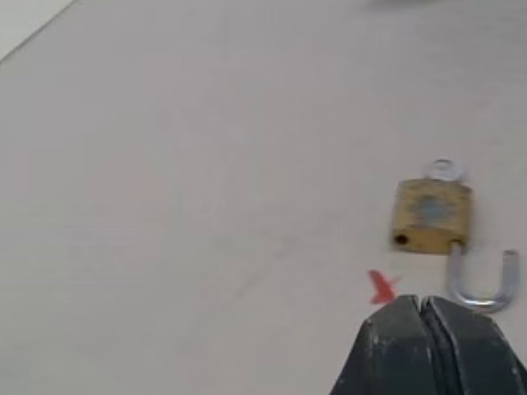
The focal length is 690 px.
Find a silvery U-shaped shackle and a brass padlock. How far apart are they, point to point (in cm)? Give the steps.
Silvery U-shaped shackle: at (496, 300), depth ≈ 18.8 cm
Brass padlock: at (430, 221), depth ≈ 20.3 cm
Gap across the image ≈ 2.8 cm
Depth gap = 20.3 - 18.8 = 1.5 cm
Straight-line distance = sqrt(gap across the image^2 + depth gap^2) = sqrt(2.8^2 + 1.5^2) = 3.2 cm
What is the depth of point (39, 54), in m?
0.316
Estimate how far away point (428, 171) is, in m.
0.228
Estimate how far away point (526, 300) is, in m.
0.187
